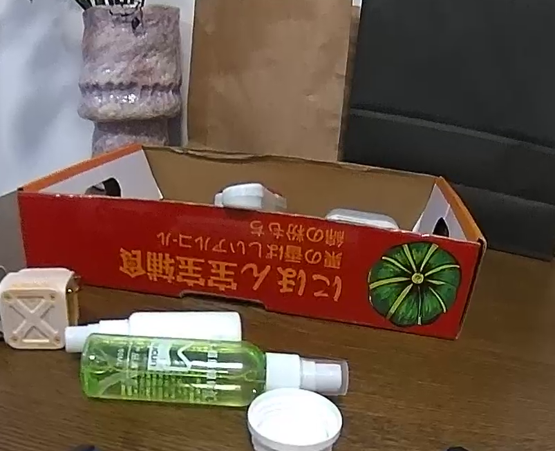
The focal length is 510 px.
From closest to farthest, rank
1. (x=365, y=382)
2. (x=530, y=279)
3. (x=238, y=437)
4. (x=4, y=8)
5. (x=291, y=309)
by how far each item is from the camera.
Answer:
(x=238, y=437) → (x=365, y=382) → (x=291, y=309) → (x=530, y=279) → (x=4, y=8)

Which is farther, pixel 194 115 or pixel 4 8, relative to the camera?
pixel 4 8

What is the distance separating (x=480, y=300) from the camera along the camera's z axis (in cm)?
39.8

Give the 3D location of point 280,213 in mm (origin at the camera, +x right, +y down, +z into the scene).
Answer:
(2, -7, 321)

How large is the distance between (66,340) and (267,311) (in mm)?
140

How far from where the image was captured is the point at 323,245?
32.3cm

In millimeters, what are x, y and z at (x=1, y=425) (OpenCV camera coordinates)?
(-135, 91, 209)

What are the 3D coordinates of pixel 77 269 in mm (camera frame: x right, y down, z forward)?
(-148, 28, 363)

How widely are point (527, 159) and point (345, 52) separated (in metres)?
0.241

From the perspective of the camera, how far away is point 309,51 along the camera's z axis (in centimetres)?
59.0

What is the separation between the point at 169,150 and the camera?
56.3 cm

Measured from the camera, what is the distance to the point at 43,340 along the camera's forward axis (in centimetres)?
27.5

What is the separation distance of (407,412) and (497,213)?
14.01 inches

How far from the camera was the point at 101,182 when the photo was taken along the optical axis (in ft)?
1.541

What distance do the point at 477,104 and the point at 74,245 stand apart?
0.423 metres

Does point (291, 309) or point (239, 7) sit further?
point (239, 7)

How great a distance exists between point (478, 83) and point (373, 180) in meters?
0.161

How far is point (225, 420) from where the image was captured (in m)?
0.233

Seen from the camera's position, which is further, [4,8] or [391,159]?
[4,8]

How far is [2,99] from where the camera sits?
0.777m

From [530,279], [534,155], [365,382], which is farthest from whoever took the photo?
[534,155]

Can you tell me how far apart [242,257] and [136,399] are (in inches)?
5.09

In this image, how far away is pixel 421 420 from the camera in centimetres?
24.2
